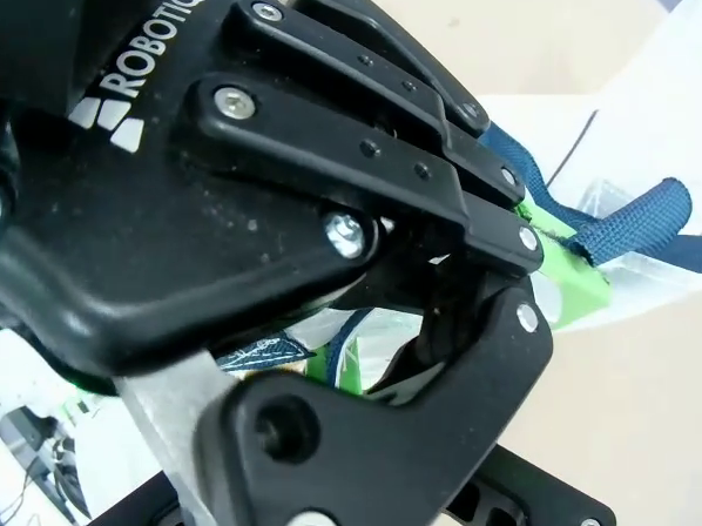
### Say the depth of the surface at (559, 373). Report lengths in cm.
Approximately 34.2 cm.

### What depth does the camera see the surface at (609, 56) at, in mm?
Approximately 315 mm.

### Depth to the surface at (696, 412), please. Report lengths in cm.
Approximately 31.7 cm.

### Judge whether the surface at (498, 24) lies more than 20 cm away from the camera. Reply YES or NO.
YES.

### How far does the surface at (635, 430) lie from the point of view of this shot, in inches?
Approximately 13.0 in.

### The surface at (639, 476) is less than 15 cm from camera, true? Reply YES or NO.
NO.

